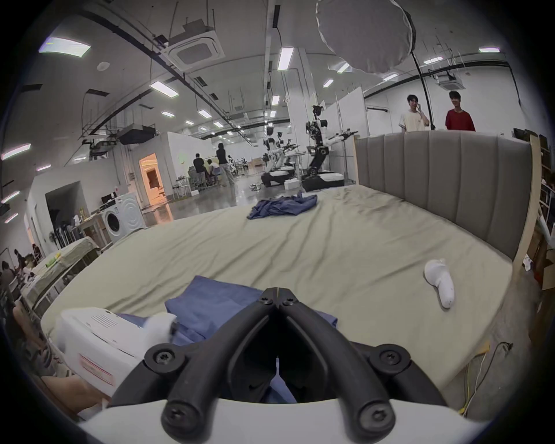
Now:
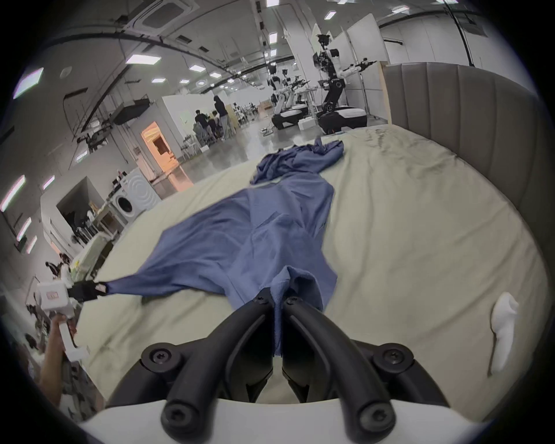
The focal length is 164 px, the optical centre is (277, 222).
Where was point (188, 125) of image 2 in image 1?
[184, 166]
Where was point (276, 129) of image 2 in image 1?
[264, 186]
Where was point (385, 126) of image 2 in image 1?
[353, 186]
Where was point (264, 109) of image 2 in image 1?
[254, 167]
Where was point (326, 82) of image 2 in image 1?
[313, 149]
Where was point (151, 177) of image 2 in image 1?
[140, 206]
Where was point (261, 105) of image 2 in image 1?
[252, 162]
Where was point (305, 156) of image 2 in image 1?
[289, 203]
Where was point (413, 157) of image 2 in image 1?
[366, 204]
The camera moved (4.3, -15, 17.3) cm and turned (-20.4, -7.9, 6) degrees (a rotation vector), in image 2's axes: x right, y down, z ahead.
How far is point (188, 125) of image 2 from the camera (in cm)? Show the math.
Match in image 1: (184, 166)
Lens distortion: too large to triangulate
Estimated depth ≈ 540.1 cm
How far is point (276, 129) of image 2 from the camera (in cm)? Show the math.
Match in image 1: (264, 186)
Lens distortion: too large to triangulate
Estimated depth ≈ 362.8 cm
